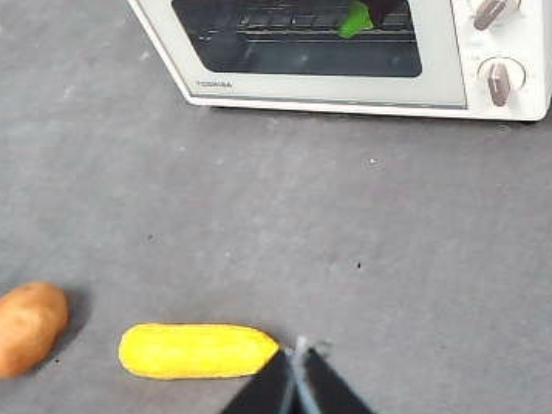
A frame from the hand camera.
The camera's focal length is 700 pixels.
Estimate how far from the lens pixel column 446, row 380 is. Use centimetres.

approx. 49.4 centimetres

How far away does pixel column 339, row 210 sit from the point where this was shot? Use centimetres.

approx. 62.2 centimetres

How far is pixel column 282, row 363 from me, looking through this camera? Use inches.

approx. 4.6 inches

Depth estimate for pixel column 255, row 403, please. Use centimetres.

approx. 10.3 centimetres

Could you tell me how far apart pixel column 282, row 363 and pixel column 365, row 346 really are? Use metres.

approx. 0.426 metres

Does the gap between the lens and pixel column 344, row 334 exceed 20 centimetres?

yep

